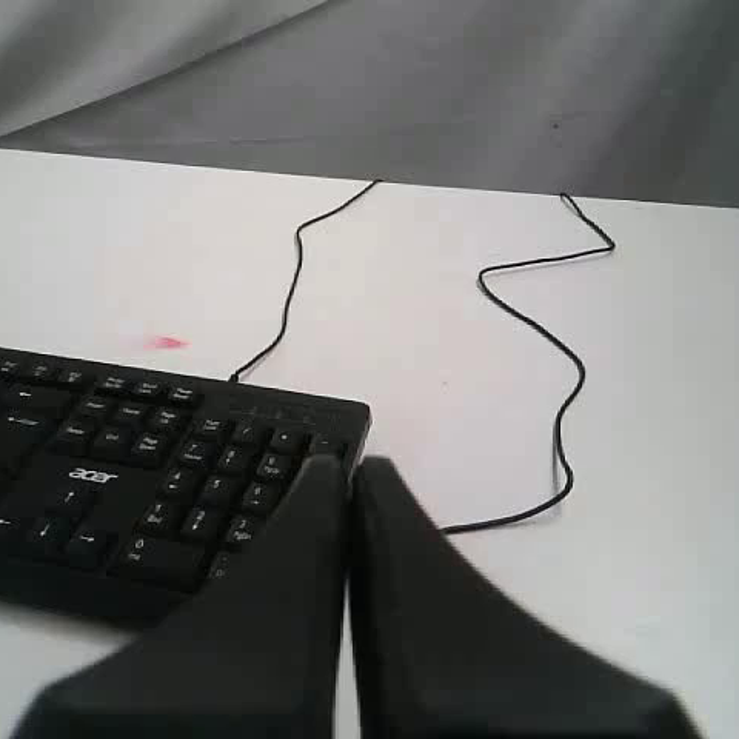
**For a narrow frame that holds only half the photo, left or right, which half should go in so the keyboard near x=74, y=485 is excluded?**
right

**If the left and right halves of the photo were swapped, would the keyboard near x=74, y=485 end up in the left half?**
no

**Which way, left or right, should the key near x=157, y=561 be pushed, as seen from the camera, to bring it to the middle of the picture?**
right

